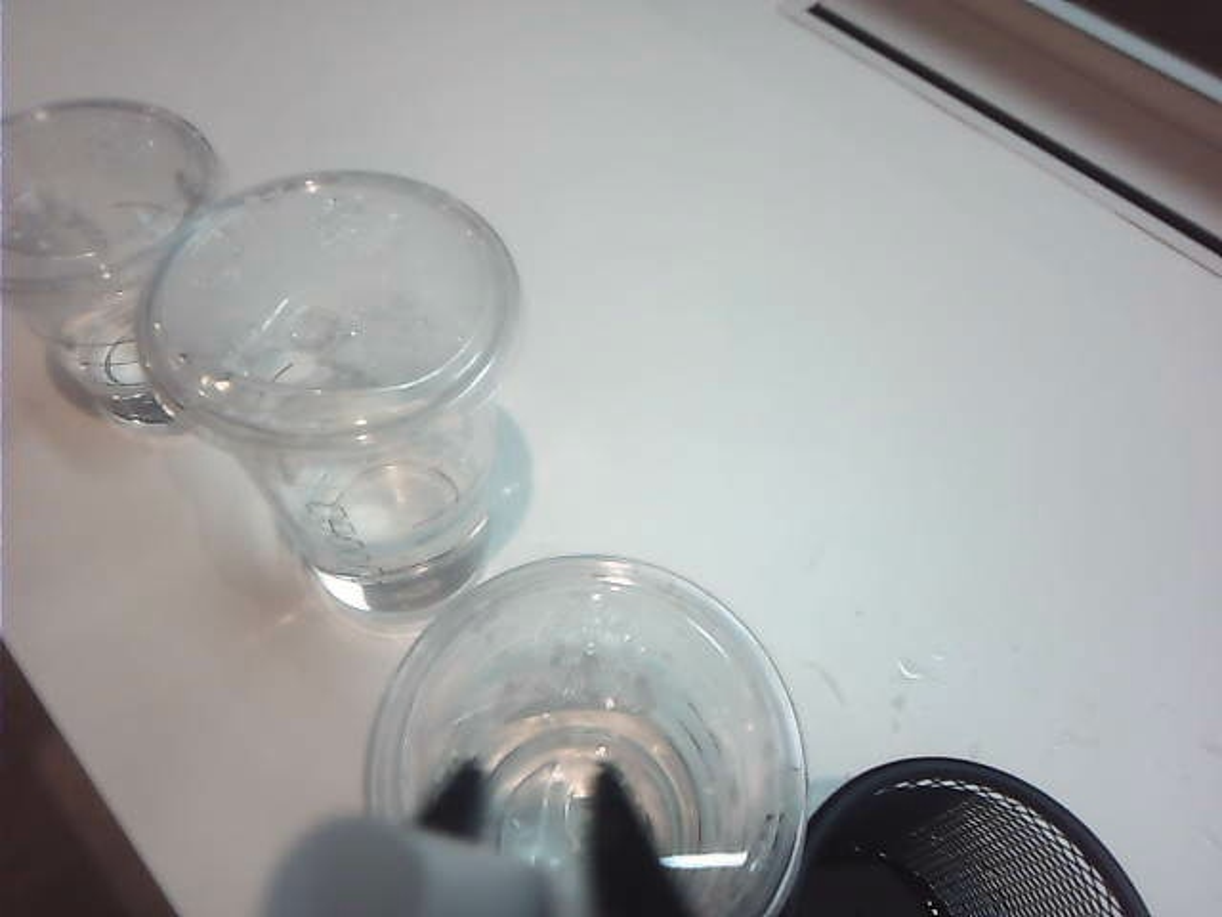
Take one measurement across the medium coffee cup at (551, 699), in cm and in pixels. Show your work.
Actual size ~ 9.3 cm
Edges: (407, 654), (804, 780)
Apparent size = sqrt((804 - 407)**2 + (780 - 654)**2) = 417 px
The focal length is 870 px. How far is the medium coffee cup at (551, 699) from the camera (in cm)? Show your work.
Distance from the camera = focal length * actual size / apparent size = 870 * 9.3 / 417 = 19.4 cm
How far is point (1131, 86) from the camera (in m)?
0.57
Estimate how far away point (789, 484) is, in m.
0.38
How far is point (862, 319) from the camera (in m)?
0.44
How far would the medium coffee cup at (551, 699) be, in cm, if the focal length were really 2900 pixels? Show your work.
Distance from the camera = focal length * actual size / apparent size = 2900 * 9.3 / 417 = 64.7 cm
